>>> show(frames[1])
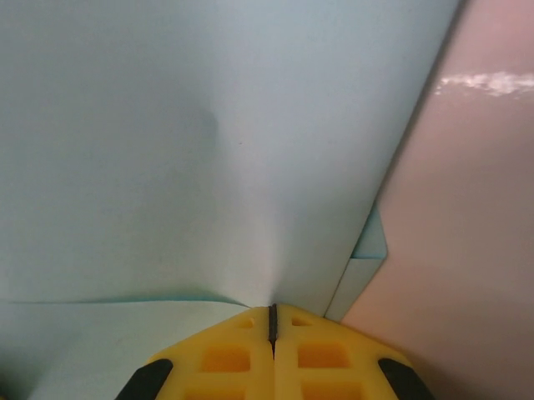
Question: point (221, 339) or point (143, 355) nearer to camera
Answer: point (221, 339)

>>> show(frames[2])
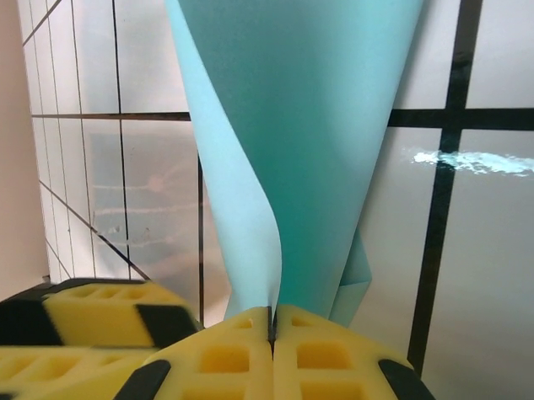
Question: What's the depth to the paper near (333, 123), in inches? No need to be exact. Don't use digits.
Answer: three inches

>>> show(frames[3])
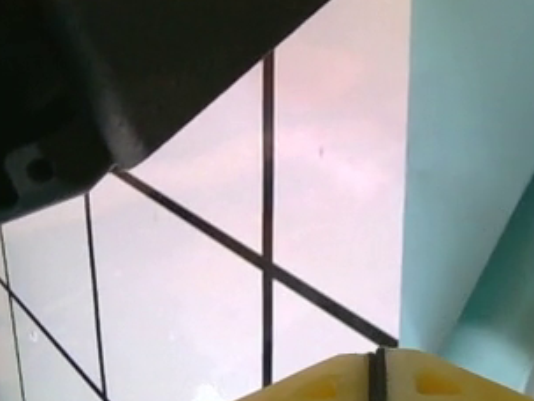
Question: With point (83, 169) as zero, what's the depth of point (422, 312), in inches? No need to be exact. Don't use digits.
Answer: two inches

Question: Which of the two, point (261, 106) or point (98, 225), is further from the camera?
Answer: point (98, 225)

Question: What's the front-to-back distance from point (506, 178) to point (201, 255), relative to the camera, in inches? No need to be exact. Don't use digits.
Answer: three inches

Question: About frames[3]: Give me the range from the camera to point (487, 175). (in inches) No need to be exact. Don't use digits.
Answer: four inches

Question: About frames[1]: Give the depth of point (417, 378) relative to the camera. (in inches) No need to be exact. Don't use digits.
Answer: two inches

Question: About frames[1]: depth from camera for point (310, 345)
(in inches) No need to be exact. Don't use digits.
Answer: three inches

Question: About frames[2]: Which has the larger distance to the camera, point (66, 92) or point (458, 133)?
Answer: point (66, 92)

